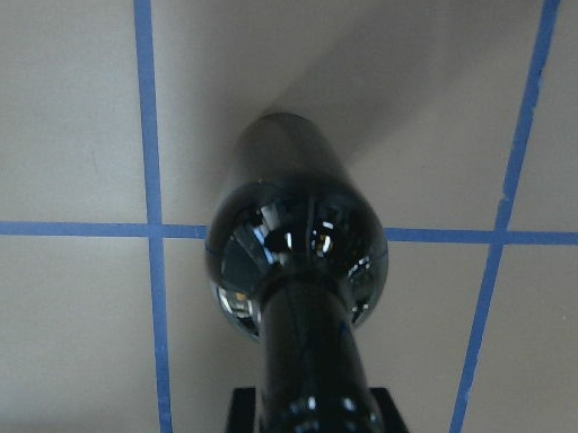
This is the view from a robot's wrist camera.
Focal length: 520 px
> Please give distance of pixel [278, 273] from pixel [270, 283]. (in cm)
0.4 centimeters
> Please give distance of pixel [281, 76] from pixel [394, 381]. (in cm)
25.1 centimeters
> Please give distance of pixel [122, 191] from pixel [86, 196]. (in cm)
2.5 centimeters
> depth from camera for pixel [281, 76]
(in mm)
324 millimeters
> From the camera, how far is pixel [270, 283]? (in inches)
6.9 inches
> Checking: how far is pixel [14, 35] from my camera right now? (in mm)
307 millimeters
